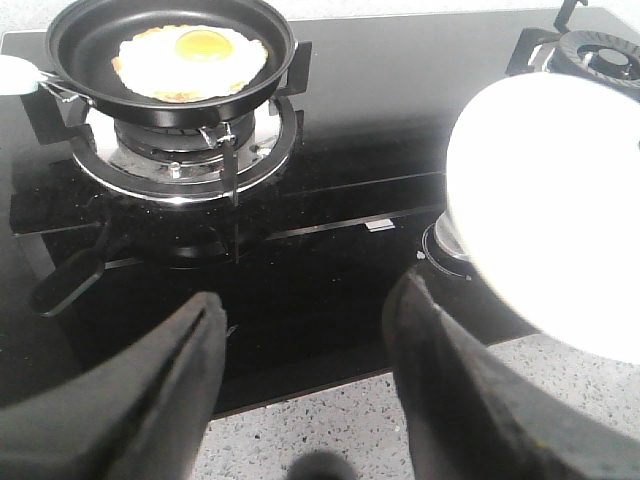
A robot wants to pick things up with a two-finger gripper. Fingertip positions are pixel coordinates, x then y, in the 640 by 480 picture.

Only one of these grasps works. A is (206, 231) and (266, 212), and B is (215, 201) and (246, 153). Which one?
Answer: B

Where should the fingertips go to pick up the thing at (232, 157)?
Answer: [[209, 183], [247, 162]]

